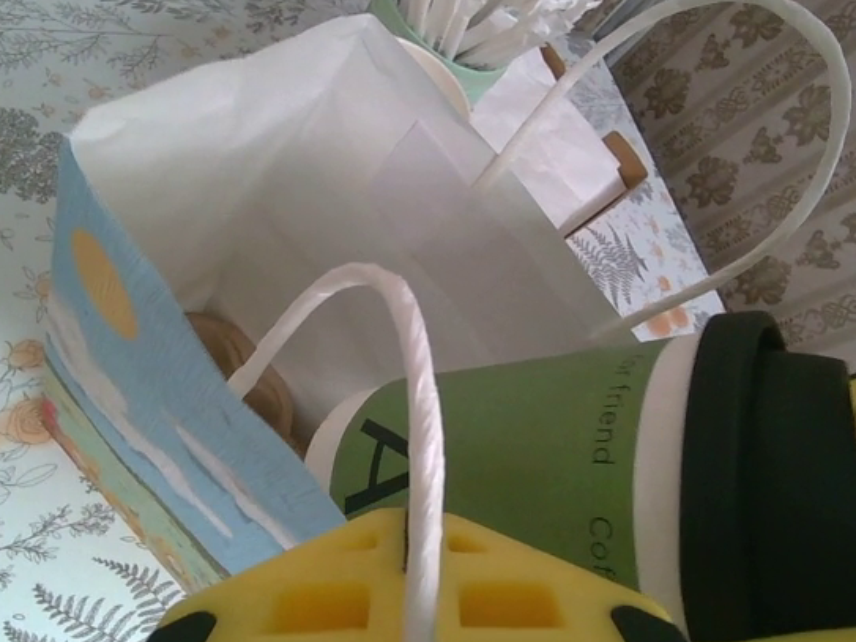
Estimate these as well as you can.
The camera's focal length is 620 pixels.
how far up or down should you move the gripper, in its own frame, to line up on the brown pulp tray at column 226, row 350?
down: 10.6 centimeters

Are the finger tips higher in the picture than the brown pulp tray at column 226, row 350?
no

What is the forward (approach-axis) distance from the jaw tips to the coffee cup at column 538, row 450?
approximately 2.5 centimeters

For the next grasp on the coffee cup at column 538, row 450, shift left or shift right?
right

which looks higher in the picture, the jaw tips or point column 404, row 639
the jaw tips

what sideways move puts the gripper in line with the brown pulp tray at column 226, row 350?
left: 10.7 centimeters

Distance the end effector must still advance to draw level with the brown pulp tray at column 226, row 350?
approximately 25.0 centimeters

